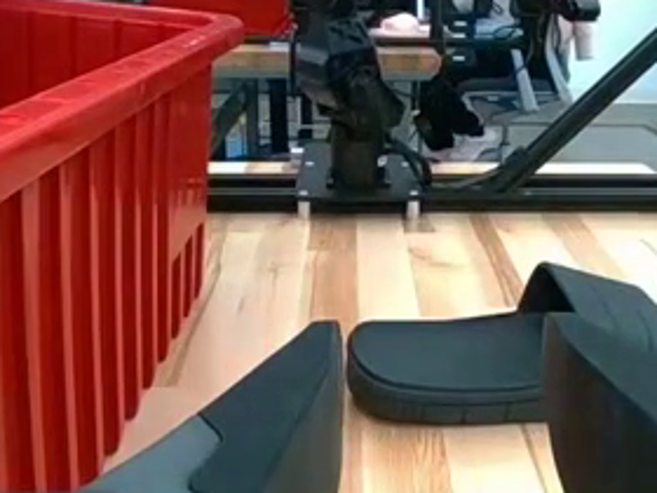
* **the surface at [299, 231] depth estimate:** 74.1 cm
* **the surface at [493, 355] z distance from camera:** 45.7 cm
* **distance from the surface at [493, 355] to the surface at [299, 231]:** 32.2 cm
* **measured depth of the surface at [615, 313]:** 44.7 cm
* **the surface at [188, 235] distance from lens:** 52.1 cm
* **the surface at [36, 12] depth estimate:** 55.9 cm
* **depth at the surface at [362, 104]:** 72.6 cm
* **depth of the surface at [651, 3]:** 408.4 cm
